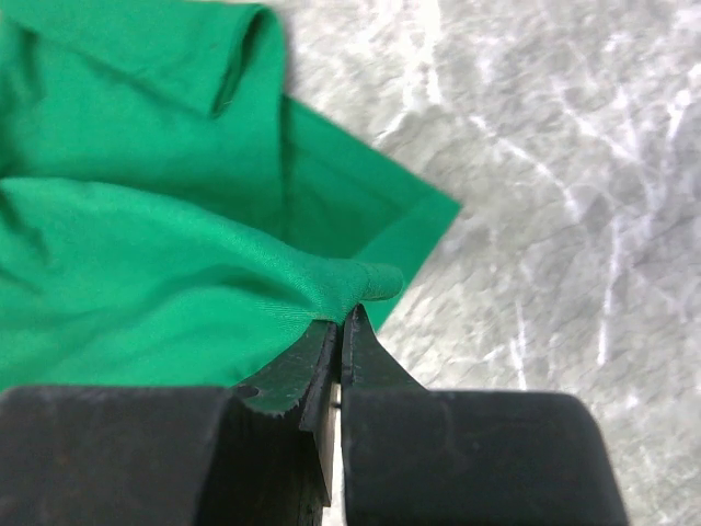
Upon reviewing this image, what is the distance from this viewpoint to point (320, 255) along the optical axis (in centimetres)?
26.8

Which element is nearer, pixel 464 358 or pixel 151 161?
pixel 464 358

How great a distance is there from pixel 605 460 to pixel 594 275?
23.7 centimetres

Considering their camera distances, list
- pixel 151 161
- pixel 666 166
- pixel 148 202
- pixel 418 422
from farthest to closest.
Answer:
pixel 151 161, pixel 148 202, pixel 666 166, pixel 418 422

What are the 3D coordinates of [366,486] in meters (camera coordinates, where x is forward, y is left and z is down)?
(0.029, 0.000, 0.015)

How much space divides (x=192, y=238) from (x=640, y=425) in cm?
27.9

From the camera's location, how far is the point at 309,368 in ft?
0.293

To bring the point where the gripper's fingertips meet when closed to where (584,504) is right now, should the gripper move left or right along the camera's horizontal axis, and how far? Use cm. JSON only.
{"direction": "right", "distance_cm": 2.0}

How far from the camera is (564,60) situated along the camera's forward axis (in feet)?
0.779

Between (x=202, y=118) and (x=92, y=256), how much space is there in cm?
11.7

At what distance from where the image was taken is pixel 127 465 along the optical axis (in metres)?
0.030

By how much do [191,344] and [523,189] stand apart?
0.220m

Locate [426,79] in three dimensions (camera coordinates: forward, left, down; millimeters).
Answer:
(253, -40, -107)

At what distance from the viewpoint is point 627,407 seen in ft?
0.784

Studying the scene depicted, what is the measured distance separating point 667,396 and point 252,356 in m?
0.236

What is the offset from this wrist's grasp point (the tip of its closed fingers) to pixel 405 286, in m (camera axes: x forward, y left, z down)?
(0.108, -0.033, -0.003)

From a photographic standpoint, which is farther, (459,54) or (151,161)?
(151,161)

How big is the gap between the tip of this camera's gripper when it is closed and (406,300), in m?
0.117

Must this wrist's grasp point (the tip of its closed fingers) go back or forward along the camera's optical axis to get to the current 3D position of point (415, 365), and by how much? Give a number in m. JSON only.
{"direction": "forward", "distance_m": 0.112}

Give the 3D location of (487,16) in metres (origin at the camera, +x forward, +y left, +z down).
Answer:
(0.244, -0.074, -0.140)

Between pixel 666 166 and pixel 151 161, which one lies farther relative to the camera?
pixel 151 161

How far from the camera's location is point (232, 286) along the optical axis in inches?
9.96

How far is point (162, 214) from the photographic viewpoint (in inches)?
10.17

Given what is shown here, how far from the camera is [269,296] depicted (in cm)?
24.2

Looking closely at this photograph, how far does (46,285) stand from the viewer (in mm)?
292

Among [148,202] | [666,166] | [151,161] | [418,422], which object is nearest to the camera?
[418,422]

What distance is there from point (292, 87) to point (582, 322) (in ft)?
0.730
